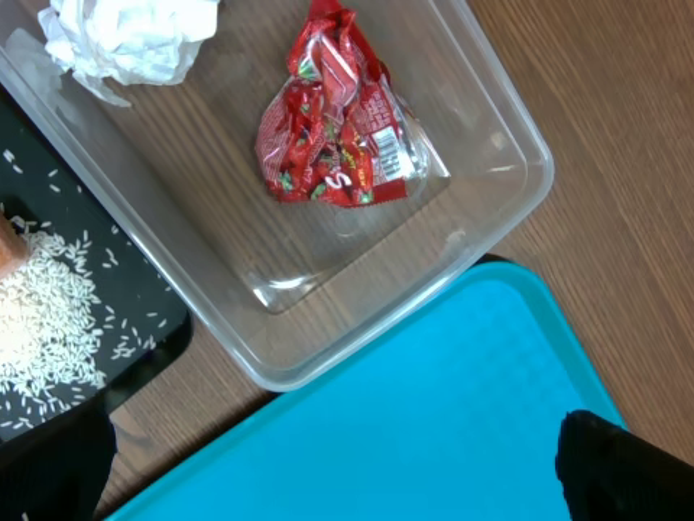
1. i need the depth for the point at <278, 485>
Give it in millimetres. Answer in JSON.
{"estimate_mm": 333}
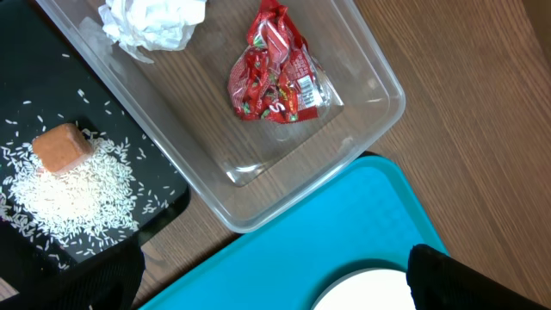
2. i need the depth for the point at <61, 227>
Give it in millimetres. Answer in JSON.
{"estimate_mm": 293}
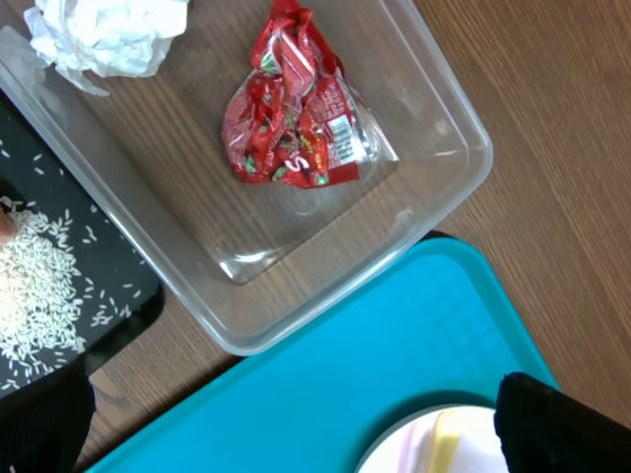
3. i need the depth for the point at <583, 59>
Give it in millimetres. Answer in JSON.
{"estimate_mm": 356}
